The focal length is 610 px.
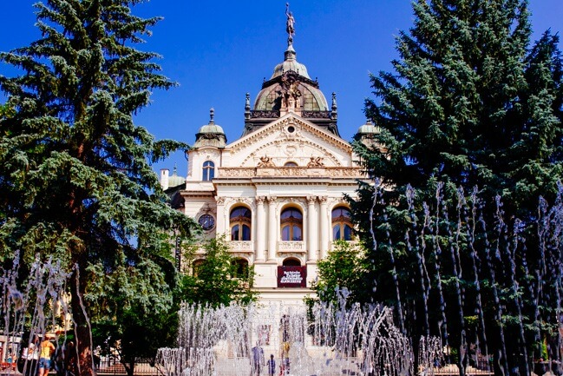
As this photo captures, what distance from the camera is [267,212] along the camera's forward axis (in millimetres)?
44656

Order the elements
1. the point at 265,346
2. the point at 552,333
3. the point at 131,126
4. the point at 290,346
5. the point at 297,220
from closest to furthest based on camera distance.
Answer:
the point at 552,333 → the point at 131,126 → the point at 290,346 → the point at 265,346 → the point at 297,220

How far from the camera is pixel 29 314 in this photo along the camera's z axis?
1596 centimetres

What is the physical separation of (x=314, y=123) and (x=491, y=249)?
35869 mm

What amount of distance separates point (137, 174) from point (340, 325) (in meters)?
8.56

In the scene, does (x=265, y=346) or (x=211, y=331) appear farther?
(x=265, y=346)

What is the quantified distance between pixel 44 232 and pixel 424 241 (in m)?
9.85

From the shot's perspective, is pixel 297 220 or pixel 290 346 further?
pixel 297 220

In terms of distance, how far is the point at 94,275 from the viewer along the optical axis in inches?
645

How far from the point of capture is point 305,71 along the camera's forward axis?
58719mm

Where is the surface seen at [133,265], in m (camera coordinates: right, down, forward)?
(-4.35, 2.26, 17.84)

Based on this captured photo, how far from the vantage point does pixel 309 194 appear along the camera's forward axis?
4438cm

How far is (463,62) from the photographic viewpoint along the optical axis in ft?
55.4

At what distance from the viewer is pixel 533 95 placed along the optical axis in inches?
618

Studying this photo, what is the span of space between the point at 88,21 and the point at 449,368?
784 inches

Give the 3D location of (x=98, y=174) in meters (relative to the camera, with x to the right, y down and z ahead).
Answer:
(-5.00, -0.36, 16.62)

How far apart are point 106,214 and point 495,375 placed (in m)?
10.7

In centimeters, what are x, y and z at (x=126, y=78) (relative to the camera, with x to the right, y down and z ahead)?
(-472, -333, 1853)

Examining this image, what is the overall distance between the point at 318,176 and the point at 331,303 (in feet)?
57.9

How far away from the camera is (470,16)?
18.6 metres

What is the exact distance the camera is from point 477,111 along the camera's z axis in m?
17.0

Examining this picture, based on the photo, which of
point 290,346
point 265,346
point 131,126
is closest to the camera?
point 131,126

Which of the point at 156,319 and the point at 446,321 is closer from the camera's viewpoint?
the point at 446,321
